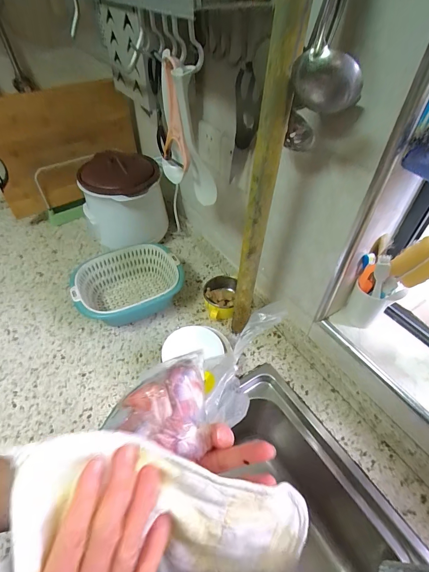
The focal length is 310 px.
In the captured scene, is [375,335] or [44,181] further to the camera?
[44,181]

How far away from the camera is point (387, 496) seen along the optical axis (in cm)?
48.1

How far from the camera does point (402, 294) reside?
0.473 meters

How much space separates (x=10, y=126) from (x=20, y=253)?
12.58 inches

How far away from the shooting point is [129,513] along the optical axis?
8.56 inches

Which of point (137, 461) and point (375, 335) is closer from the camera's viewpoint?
point (137, 461)

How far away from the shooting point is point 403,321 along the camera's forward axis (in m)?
0.568

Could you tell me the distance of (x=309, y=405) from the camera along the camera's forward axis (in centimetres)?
57.6

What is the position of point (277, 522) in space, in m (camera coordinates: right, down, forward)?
(0.051, 0.192, 0.251)

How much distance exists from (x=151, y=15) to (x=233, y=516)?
590mm

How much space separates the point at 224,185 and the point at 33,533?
0.573 m

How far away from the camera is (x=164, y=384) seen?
26.2 cm

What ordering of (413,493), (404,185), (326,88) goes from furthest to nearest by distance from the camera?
(413,493) → (404,185) → (326,88)

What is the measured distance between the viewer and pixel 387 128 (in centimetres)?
34.3

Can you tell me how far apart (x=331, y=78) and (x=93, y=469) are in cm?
38.5

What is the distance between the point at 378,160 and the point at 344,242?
0.130 m

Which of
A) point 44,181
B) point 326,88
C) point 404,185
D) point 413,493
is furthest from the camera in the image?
point 44,181

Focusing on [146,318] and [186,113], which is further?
[146,318]

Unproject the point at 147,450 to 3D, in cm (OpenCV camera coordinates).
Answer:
(-5.0, 12.3, 23.1)

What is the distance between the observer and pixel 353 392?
0.557m

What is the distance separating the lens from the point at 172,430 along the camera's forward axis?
0.809 feet

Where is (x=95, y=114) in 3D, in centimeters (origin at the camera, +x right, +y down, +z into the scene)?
(-34.2, -49.4, 88.9)

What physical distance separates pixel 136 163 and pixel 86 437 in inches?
28.13
